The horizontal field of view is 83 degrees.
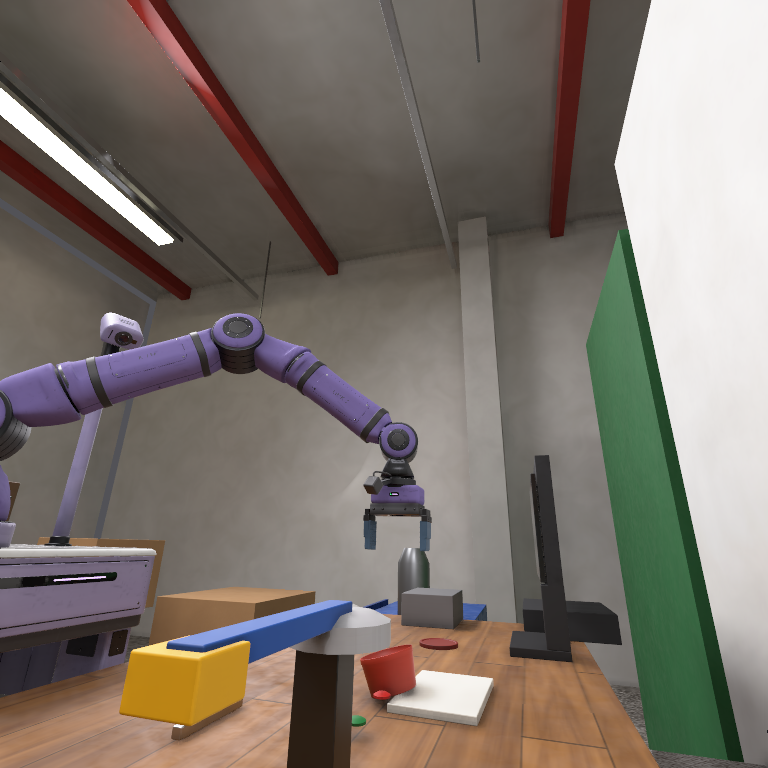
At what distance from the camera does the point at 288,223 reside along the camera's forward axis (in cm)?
495.9

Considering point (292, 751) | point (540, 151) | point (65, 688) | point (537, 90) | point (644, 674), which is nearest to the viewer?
point (292, 751)

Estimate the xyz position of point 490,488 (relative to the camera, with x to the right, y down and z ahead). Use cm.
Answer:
(90.5, 88.8, 368.1)

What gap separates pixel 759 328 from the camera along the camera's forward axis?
0.852 metres

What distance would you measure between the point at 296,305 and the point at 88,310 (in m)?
2.783

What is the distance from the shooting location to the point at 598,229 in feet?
15.398

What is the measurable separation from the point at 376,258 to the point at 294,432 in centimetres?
238.4

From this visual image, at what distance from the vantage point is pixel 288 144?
3.978m

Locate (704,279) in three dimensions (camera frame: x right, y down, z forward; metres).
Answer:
(0.789, -0.257, 1.067)

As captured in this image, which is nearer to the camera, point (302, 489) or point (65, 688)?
point (65, 688)

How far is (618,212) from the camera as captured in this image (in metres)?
4.686

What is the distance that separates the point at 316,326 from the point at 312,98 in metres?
2.453

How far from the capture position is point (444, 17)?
2.998 m

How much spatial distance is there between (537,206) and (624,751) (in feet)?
16.128

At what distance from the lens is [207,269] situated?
583.0cm

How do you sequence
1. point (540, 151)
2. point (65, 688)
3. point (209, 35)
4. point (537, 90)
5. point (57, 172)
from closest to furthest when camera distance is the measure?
point (65, 688), point (209, 35), point (537, 90), point (540, 151), point (57, 172)

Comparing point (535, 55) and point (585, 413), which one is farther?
point (585, 413)

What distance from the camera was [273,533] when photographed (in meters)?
4.607

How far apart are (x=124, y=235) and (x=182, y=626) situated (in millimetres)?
4533

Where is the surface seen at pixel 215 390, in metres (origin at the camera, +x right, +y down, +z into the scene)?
(-2.140, 0.083, 5.503)

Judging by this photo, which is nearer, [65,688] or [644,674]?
[65,688]

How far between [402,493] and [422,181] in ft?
13.779

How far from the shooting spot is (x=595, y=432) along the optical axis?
13.141ft
